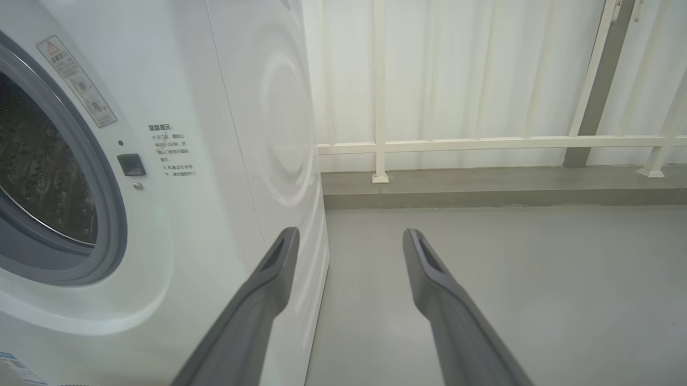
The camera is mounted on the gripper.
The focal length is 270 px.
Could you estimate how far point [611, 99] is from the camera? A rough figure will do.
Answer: 1049 mm.
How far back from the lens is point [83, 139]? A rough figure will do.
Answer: 248 mm.
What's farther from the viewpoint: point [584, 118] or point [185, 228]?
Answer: Point [584, 118].
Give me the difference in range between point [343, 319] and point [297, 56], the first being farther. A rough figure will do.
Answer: 165 mm.
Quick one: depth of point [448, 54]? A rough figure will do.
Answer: 1017 mm.
